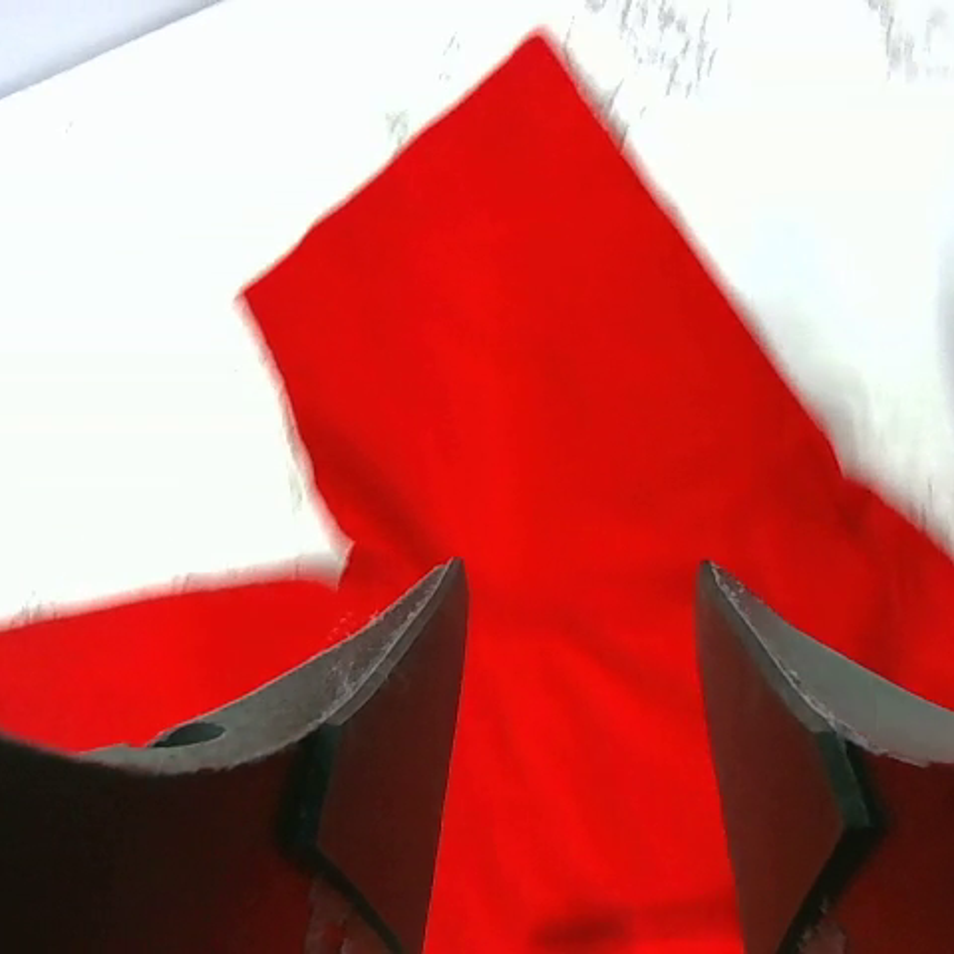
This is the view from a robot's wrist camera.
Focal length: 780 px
Q1. Under 30 cm from my fingertips to the red cloth at column 533, row 396?
A1. yep

